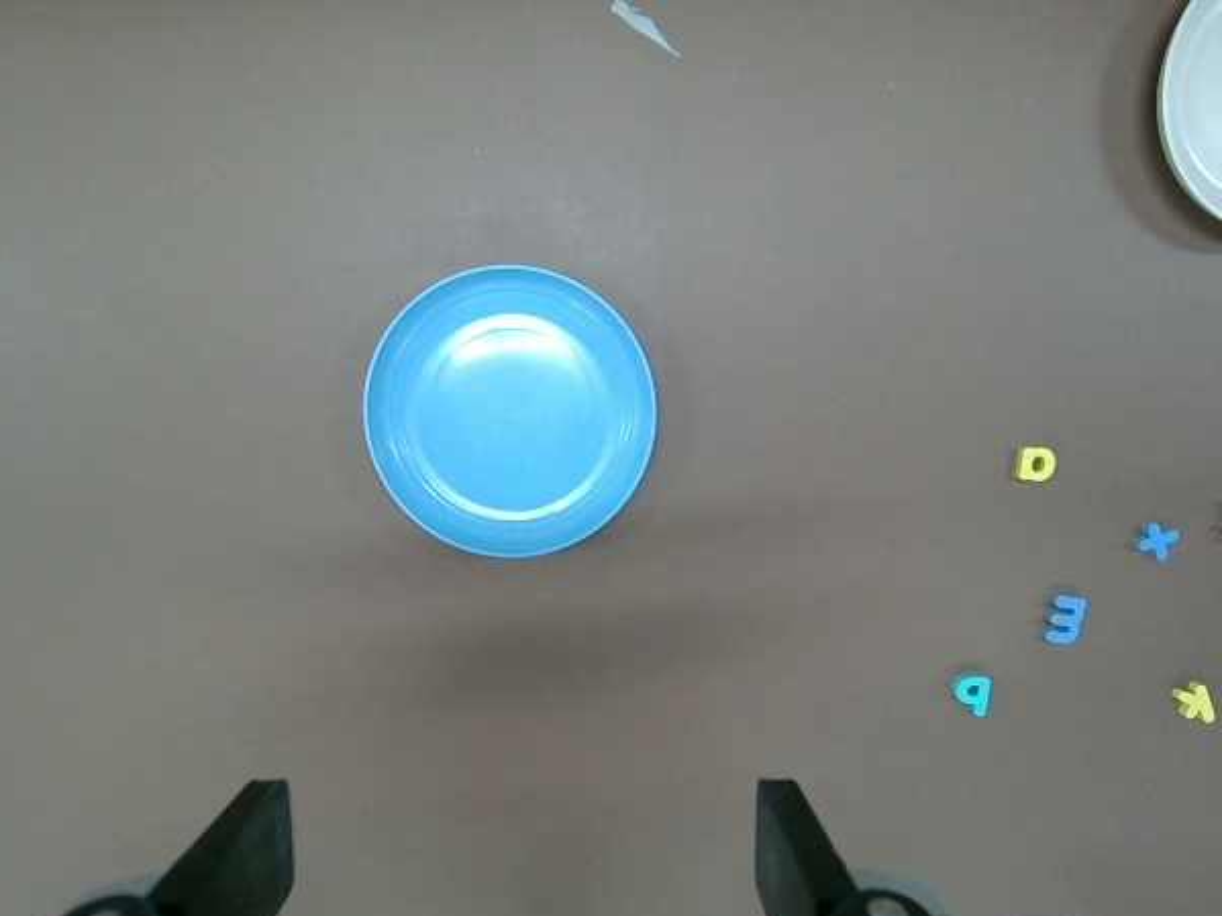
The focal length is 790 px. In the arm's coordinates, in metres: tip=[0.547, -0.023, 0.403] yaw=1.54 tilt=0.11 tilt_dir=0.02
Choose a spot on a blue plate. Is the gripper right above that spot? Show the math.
Blue plate: at (508, 386)
Spot straight below the gripper: (557, 474)
Error right in the image ~ -0.032 m
Error up in the image ~ 0.062 m
Image right, in the arm's axes = (cos(yaw), sin(yaw)) = (cos(1.54), sin(1.54)) = (0.031, 1.000)
Image up, in the arm's axes = (-sin(yaw), cos(yaw)) = (-1.000, 0.031)
Move = error right * image right + error up * image up = -0.032 * (0.031, 1.000) + 0.062 * (-1.000, 0.031) = (-0.063, -0.030) m
Target = tip + move = (0.547, -0.023) + (-0.063, -0.030) = (0.484, -0.053) m
Length of the move = sqrt((-0.063)**2 + (-0.030)**2) = 0.070 m
Lined up (within 0.02 m)? 0.070 >= 0.02, so no
